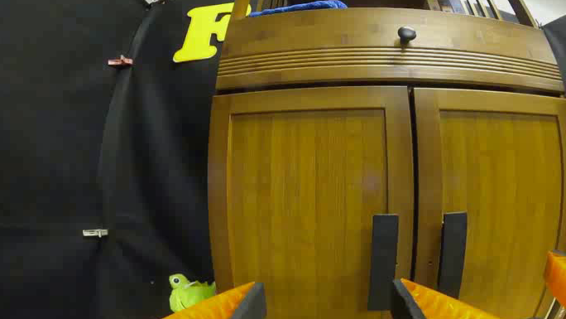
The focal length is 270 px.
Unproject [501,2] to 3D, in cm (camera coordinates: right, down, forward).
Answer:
(90.4, -80.3, 64.8)

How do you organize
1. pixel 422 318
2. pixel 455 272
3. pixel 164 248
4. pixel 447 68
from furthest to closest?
pixel 164 248, pixel 447 68, pixel 455 272, pixel 422 318

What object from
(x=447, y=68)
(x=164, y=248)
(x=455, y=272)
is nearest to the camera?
(x=455, y=272)

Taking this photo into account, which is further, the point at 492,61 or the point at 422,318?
the point at 492,61

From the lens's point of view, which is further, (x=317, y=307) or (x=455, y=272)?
(x=317, y=307)

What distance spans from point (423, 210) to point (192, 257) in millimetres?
827

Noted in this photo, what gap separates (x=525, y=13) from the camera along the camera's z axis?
0.261 metres

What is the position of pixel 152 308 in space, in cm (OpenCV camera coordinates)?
(-56.7, 67.4, 82.8)

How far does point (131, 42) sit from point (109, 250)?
952mm

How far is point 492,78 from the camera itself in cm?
27.9

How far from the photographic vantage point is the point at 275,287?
0.348 m

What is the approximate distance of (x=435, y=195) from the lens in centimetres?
29.3

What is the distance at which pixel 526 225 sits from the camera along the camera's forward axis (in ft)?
0.815

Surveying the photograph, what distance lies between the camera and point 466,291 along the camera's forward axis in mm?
263

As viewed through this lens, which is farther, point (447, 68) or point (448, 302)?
point (447, 68)

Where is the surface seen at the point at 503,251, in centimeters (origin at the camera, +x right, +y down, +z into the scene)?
(30.2, 15.1, 25.4)

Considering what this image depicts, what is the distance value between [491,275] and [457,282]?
0.083m

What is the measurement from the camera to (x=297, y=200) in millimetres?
349

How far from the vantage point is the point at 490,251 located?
261 millimetres

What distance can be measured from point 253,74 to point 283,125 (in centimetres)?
10.1

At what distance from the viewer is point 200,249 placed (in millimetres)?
857

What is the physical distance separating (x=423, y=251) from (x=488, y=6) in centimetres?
65.8

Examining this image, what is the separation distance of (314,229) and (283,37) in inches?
12.84
